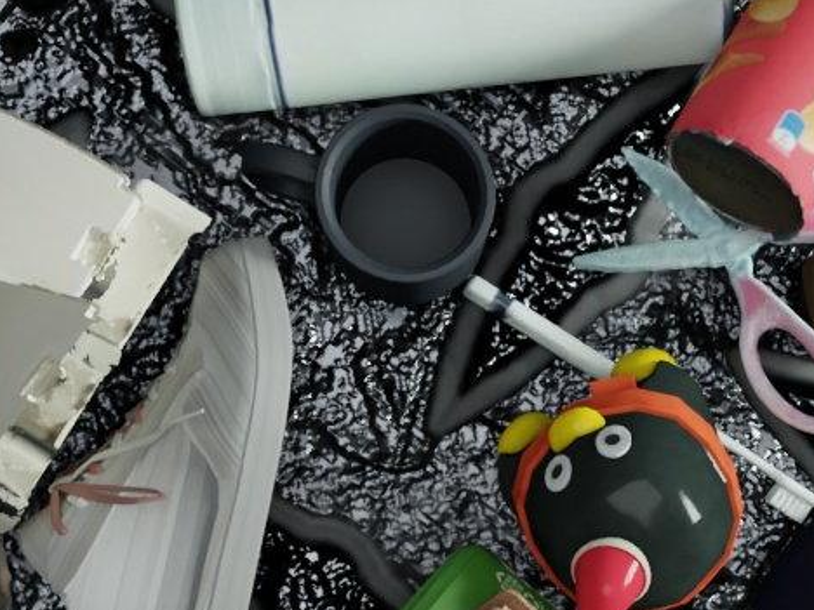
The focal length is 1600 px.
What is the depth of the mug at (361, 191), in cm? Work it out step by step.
Edges: (244, 172), (493, 172)
Physical size ≈ 10.4 cm
Size in pixels = 493 − 244 = 249 px
Distance from the camera = focal length × physical size / size in pixels = 1600 × 10.4 / 249 = 66.8 cm
